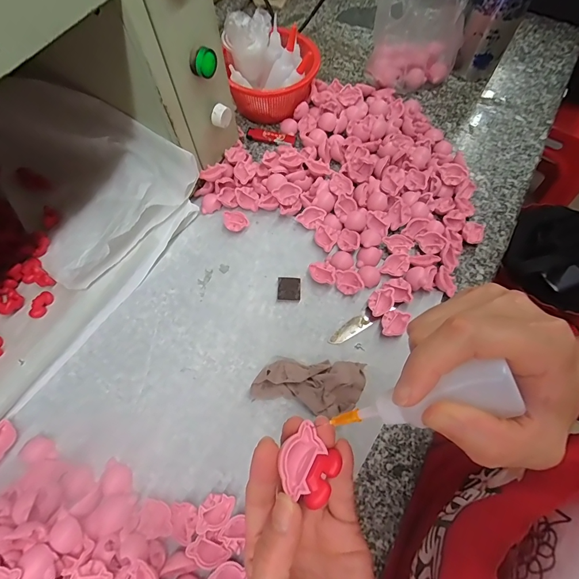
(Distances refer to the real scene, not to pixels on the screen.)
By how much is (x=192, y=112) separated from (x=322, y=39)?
0.404 m

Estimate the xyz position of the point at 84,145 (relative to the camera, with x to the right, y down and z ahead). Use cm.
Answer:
(-26.1, -18.3, 44.2)

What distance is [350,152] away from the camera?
1.642 ft

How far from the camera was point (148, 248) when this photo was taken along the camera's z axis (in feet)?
1.429

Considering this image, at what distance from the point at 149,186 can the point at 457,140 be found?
45.7 cm

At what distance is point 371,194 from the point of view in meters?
0.460

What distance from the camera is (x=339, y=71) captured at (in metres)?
0.605

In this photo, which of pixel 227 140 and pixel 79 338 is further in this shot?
pixel 227 140

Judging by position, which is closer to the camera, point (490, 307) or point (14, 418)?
point (490, 307)

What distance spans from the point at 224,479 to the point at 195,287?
0.704 ft

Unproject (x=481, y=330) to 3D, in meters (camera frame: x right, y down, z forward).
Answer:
(0.080, 0.017, 0.144)

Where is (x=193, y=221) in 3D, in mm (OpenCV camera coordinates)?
(-130, -92, 466)

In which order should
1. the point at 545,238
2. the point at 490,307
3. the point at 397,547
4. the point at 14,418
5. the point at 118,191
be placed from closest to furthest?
the point at 490,307, the point at 397,547, the point at 14,418, the point at 118,191, the point at 545,238

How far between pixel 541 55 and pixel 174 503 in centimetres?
88.0

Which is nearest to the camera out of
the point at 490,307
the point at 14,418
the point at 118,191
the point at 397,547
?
the point at 490,307

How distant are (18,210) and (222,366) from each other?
1.070 feet

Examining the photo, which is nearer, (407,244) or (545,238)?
(407,244)

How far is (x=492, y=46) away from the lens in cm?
53.8

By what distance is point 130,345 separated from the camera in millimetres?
397

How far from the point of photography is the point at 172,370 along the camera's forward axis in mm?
382

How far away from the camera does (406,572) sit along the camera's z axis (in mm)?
266

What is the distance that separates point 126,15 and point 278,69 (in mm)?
256

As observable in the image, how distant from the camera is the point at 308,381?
0.364m
